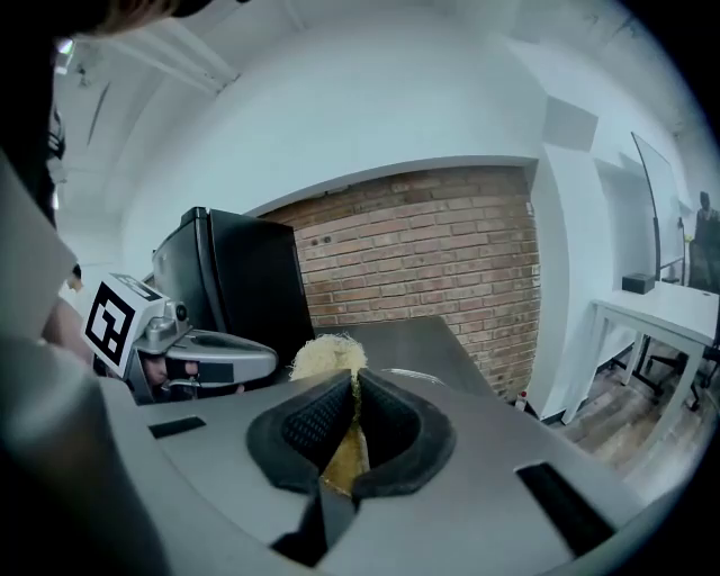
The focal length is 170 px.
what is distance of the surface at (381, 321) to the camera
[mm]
830
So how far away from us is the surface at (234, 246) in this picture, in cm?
37.1
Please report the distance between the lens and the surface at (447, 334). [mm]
564
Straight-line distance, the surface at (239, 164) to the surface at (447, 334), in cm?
131.9
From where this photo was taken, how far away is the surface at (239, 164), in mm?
728
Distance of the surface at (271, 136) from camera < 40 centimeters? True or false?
False
